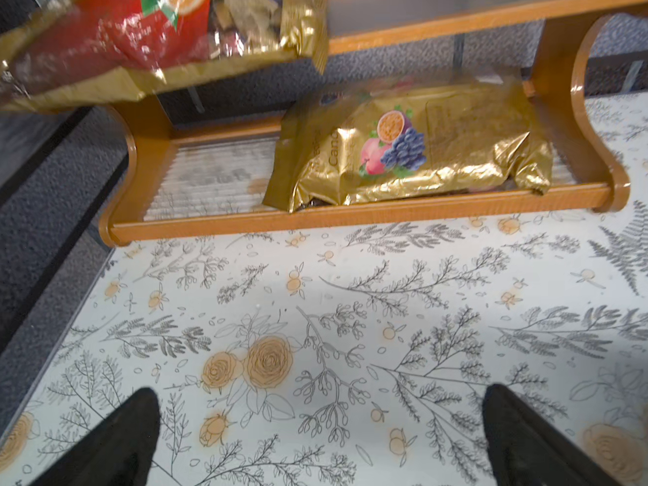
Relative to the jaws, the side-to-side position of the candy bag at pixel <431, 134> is 4 in right.
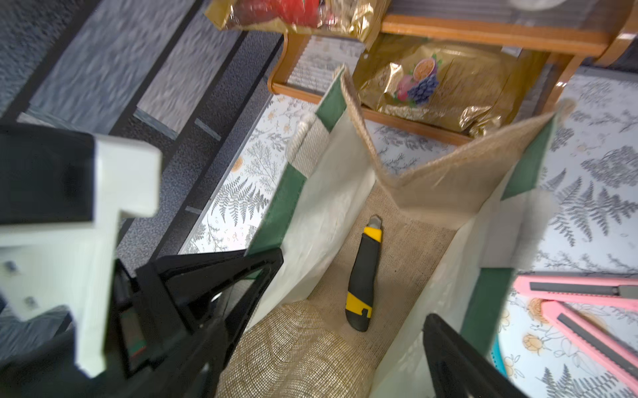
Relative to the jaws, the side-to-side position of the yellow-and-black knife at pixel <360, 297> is 2 in right.
